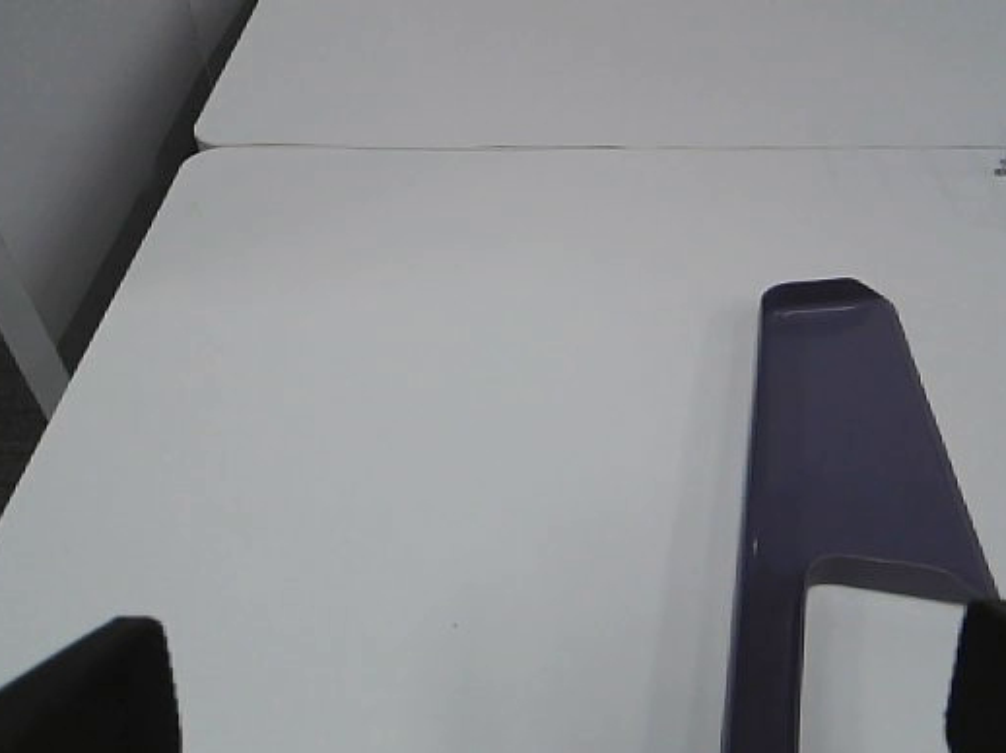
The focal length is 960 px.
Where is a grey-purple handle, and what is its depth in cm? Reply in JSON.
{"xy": [855, 503], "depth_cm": 47.3}
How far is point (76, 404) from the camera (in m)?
0.526
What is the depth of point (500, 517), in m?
0.472
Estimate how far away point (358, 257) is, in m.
0.615
